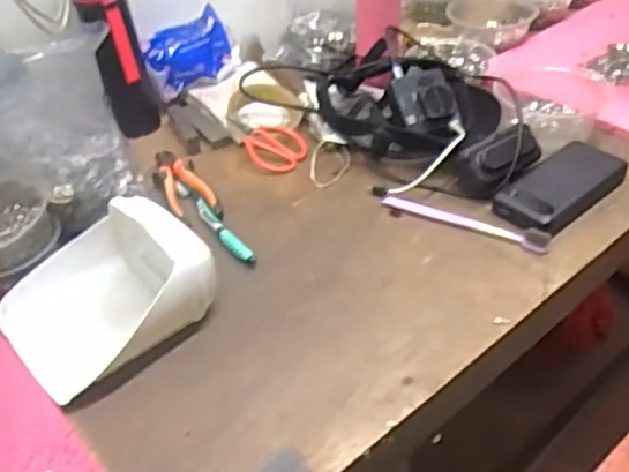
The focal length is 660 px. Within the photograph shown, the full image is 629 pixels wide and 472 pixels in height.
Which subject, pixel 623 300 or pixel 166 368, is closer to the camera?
pixel 166 368

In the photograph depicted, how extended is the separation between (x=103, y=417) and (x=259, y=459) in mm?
142

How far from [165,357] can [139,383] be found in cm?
3.3

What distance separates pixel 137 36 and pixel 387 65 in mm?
333

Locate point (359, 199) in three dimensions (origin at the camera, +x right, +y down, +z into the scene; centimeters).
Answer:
(5.2, -4.3, 76.1)

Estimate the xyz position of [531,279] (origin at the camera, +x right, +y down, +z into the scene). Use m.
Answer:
(0.210, 0.042, 0.645)

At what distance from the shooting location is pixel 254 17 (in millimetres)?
1013

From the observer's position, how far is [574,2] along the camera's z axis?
3.442ft

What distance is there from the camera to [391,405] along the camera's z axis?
550mm

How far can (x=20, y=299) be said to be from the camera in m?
0.623

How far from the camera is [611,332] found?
4.590 ft

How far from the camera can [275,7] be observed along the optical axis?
1048 mm

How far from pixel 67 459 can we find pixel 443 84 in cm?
58.7

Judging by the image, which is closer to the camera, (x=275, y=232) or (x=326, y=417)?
(x=326, y=417)

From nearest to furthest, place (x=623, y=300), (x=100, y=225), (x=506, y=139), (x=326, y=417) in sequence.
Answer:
(x=326, y=417)
(x=100, y=225)
(x=506, y=139)
(x=623, y=300)

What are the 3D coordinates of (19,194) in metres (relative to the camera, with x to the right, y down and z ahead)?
(-0.310, -0.044, 0.686)

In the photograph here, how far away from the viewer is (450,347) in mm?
589

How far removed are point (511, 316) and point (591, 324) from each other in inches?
35.30

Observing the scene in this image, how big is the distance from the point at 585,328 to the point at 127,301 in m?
1.068

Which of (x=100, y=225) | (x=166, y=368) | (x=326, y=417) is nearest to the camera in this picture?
(x=326, y=417)

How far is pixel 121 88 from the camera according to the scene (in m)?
0.828

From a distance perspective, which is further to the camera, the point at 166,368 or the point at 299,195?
the point at 299,195

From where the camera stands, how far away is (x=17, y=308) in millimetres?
619
